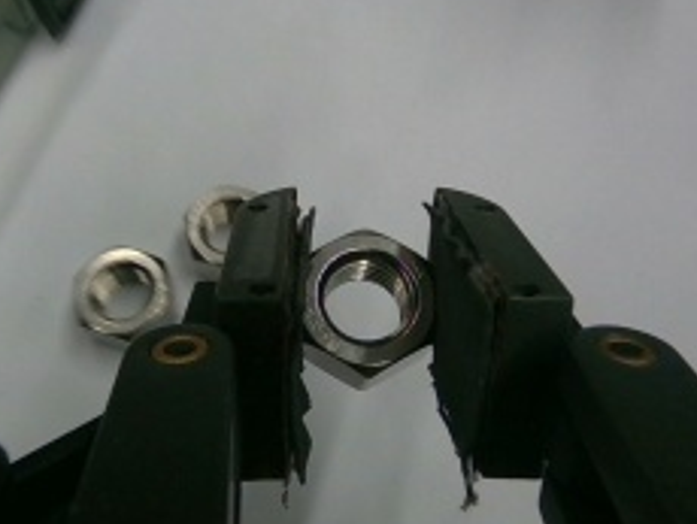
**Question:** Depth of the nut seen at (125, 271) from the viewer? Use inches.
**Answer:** 6.1 inches

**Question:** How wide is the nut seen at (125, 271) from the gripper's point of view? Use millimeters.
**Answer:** 20 millimeters

